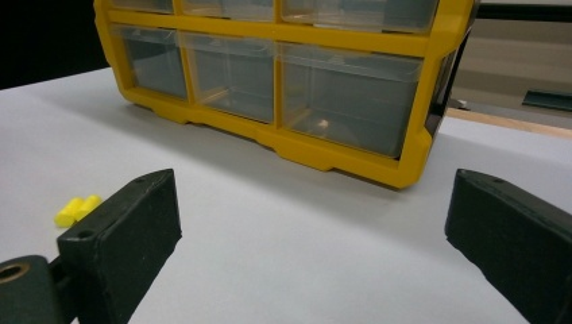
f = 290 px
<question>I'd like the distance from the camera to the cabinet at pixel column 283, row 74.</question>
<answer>Around 10.2 in.</answer>
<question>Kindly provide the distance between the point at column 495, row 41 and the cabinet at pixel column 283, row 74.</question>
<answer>Straight line: 47.1 in.</answer>
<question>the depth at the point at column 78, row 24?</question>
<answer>The depth is 46.8 in.</answer>
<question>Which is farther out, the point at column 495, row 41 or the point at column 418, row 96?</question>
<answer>That's the point at column 495, row 41.</answer>
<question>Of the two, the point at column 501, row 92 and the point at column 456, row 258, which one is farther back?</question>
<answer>The point at column 501, row 92 is more distant.</answer>
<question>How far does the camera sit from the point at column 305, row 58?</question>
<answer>Depth: 9.0 in.</answer>
